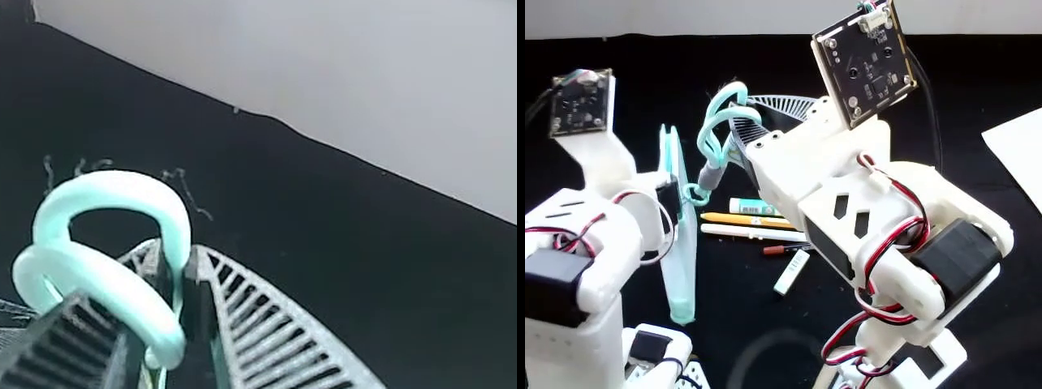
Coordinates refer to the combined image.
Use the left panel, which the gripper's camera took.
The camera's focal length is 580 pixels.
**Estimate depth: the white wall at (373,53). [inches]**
20.0 in

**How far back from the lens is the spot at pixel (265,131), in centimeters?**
67.0 cm

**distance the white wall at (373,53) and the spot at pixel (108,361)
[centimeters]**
45.5 cm

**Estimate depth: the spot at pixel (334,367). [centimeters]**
9.5 cm

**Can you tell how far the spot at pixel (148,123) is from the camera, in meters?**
0.666 m

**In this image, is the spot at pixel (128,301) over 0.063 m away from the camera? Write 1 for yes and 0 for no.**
1

